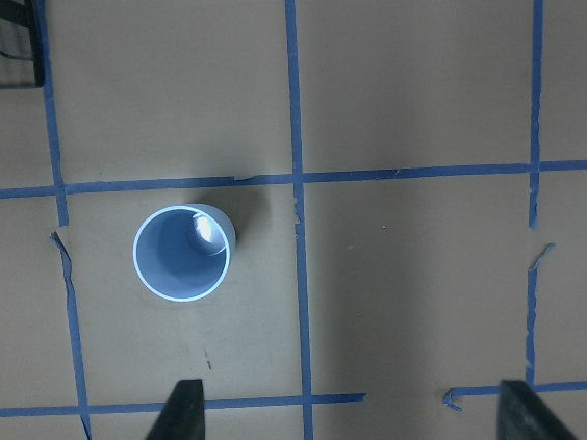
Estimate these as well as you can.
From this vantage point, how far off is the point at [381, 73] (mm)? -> 474
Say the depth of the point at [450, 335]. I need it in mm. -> 509
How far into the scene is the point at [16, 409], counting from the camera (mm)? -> 529
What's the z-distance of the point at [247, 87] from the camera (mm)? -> 478
